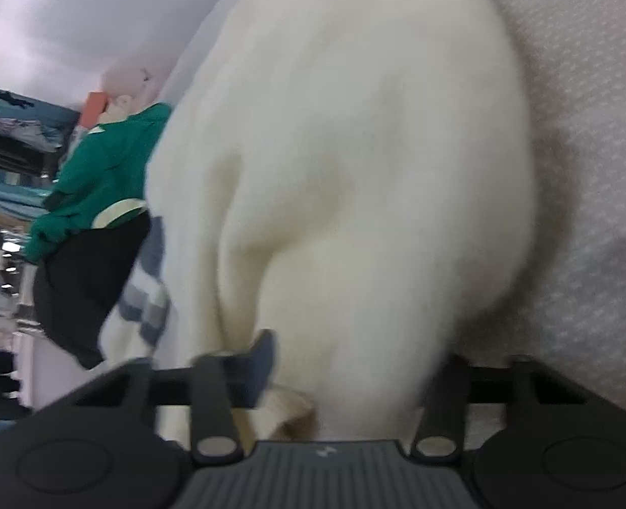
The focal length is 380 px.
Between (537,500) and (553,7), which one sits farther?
(553,7)

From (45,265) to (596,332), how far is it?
826 millimetres

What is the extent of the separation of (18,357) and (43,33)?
1854mm

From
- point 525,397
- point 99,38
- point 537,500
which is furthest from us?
point 99,38

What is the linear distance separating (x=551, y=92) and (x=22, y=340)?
2512 millimetres

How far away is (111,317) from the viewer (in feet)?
1.922

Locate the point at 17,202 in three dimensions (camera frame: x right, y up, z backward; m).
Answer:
(-1.454, 0.248, -1.420)

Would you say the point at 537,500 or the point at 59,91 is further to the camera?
the point at 59,91

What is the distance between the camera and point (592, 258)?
0.307 ft

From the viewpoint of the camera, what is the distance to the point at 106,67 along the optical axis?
1.758 m

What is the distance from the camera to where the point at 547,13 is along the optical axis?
0.369ft

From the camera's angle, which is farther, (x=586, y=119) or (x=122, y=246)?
(x=122, y=246)

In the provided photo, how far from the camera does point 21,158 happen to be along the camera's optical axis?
4.843 feet

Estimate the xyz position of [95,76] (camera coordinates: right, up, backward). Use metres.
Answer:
(-1.315, 1.053, -1.798)

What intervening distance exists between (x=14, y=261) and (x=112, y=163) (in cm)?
138.9

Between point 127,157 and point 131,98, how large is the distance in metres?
1.634

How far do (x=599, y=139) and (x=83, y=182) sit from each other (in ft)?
2.421

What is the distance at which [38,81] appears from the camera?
170.4 centimetres

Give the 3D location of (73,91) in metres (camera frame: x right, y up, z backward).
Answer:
(-1.518, 1.015, -1.858)

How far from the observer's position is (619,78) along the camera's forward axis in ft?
0.288

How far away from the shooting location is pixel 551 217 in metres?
0.109

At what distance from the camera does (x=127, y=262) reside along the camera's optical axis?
0.651 meters

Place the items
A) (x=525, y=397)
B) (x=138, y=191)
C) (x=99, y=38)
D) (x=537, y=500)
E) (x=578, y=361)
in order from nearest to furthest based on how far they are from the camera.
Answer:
(x=537, y=500) < (x=525, y=397) < (x=578, y=361) < (x=138, y=191) < (x=99, y=38)
